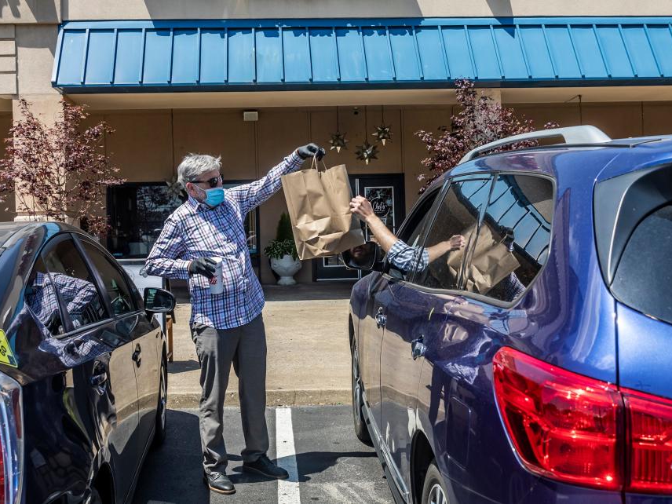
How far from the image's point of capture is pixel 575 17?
12160mm

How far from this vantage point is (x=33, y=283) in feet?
8.65

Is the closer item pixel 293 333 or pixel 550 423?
pixel 550 423

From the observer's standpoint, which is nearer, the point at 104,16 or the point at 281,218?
the point at 104,16

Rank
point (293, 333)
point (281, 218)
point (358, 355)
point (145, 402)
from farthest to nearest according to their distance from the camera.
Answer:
1. point (281, 218)
2. point (293, 333)
3. point (358, 355)
4. point (145, 402)

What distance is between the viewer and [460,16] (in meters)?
12.1

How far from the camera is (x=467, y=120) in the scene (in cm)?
1087

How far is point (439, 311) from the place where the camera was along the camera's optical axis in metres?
2.74

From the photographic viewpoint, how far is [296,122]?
15.1 metres

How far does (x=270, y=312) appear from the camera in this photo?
1132cm

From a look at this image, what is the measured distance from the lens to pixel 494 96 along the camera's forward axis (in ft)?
38.6

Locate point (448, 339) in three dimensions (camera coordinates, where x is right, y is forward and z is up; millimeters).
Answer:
(389, 2494, -302)

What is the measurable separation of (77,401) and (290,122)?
13.0m

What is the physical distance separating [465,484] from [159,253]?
107 inches

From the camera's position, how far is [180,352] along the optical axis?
27.6 feet

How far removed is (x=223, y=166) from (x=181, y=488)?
10980mm

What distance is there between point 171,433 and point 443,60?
8110 millimetres

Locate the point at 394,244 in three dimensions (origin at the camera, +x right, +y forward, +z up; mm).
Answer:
(302, 3730, 39)

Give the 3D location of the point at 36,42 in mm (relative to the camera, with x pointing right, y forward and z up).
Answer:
(-4741, 11435, 3324)

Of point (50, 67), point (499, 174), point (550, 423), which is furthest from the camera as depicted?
point (50, 67)

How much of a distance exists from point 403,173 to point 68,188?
6978mm

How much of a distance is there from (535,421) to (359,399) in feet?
10.4

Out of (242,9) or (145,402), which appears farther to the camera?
(242,9)
